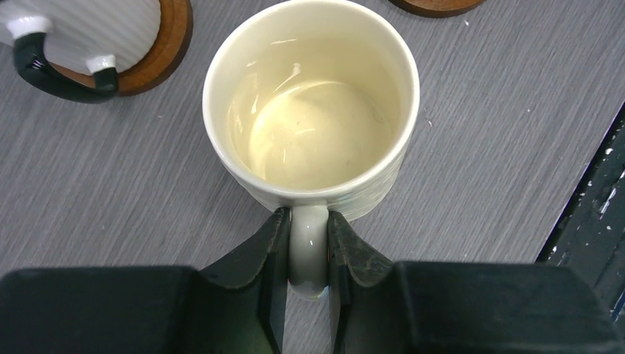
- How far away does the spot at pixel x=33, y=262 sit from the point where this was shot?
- It's roughly 23.6 cm from the lens.
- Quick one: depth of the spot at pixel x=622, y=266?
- It's about 22.9 cm away.
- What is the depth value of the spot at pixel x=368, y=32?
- Estimated at 13.9 cm.
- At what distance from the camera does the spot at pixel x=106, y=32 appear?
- Around 17.7 cm.
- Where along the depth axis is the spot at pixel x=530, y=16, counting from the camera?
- I'd say 23.0 cm.
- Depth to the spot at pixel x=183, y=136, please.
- It's 23.4 cm away.
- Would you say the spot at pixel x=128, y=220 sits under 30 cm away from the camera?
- yes
